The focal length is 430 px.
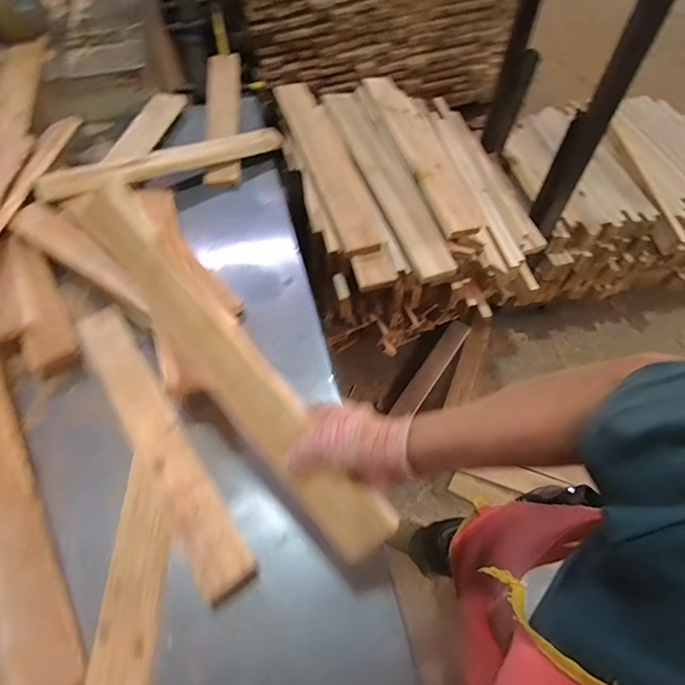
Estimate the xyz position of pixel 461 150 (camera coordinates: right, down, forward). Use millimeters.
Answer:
(316, -512, 1141)

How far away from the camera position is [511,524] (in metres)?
0.574

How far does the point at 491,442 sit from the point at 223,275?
632mm

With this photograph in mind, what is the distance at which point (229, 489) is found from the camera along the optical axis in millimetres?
595

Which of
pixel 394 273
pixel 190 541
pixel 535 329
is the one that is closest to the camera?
pixel 190 541

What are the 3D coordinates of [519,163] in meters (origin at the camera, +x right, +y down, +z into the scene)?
(0.588, -0.594, 1.419)

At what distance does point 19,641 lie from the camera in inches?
18.90

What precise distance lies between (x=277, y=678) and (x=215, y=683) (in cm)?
7.4

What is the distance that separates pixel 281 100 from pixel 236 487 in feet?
2.984

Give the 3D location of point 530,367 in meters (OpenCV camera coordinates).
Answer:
(0.718, 0.096, 1.629)

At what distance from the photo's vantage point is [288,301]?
790 millimetres

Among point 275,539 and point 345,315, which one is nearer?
point 275,539

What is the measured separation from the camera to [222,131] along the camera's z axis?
107.0cm

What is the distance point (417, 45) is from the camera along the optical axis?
183.0cm

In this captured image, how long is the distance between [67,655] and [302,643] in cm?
27.6

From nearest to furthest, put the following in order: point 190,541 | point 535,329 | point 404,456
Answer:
point 404,456 → point 190,541 → point 535,329

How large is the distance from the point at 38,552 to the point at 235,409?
12.87 inches

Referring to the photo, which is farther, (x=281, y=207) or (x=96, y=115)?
(x=96, y=115)

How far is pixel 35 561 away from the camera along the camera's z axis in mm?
535

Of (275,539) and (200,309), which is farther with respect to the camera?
(275,539)

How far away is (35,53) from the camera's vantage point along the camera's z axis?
1.006 meters

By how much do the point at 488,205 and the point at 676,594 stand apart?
0.963m

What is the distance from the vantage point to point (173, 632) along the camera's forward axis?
20.94 inches
